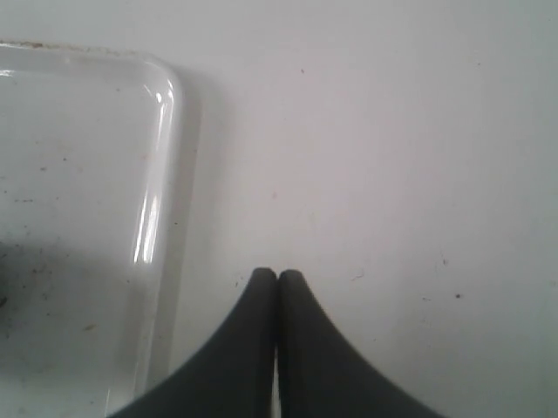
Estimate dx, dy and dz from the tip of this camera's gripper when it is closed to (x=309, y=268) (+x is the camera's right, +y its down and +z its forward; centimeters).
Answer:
(1.8, 1.1, 11.5)

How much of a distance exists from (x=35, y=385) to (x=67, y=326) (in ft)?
0.100

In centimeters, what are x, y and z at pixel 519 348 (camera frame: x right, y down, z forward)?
(12.8, 8.5, 23.1)

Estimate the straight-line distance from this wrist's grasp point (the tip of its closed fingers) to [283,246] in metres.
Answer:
0.117

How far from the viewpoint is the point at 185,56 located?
0.859 ft

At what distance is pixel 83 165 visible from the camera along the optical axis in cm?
24.0

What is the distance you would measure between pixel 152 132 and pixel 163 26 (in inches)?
2.77

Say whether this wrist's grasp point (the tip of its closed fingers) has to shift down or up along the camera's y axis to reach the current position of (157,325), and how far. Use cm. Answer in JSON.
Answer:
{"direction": "down", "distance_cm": 3.8}

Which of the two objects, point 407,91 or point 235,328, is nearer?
point 235,328

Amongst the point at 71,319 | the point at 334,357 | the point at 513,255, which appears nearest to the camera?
the point at 334,357

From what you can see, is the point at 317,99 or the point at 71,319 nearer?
the point at 71,319

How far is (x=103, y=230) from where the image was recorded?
0.233m

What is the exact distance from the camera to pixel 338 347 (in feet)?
0.264

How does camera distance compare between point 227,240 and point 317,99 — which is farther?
point 317,99

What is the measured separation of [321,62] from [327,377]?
226 millimetres

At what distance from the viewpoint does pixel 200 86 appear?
25.7cm

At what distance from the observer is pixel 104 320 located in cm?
22.2

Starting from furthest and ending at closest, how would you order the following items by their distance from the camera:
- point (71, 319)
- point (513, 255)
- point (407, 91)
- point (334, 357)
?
point (407, 91) > point (513, 255) > point (71, 319) > point (334, 357)

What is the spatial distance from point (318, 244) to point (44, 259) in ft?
0.477

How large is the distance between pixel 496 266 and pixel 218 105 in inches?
7.20

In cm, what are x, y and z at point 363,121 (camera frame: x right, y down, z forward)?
(5.1, -4.1, 25.8)

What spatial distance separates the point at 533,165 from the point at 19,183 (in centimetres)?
29.3

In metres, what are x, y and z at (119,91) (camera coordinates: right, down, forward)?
(-0.093, -0.058, 0.252)

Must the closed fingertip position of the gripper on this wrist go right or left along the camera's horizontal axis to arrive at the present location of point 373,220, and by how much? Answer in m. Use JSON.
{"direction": "right", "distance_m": 0.055}

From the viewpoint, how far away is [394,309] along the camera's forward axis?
23.2cm

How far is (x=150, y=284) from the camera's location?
0.225 m

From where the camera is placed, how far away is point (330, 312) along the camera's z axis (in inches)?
9.05
